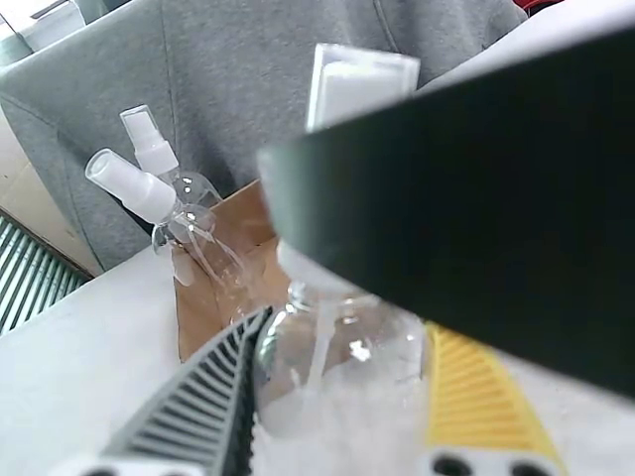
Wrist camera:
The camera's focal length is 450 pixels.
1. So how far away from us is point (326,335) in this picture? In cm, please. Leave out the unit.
9.3
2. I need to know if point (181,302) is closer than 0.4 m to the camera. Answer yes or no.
Yes.
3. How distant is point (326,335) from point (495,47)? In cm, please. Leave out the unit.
45.3
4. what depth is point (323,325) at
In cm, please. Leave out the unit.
9.3
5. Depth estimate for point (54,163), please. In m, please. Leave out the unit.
0.450
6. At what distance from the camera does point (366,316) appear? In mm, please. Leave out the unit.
95
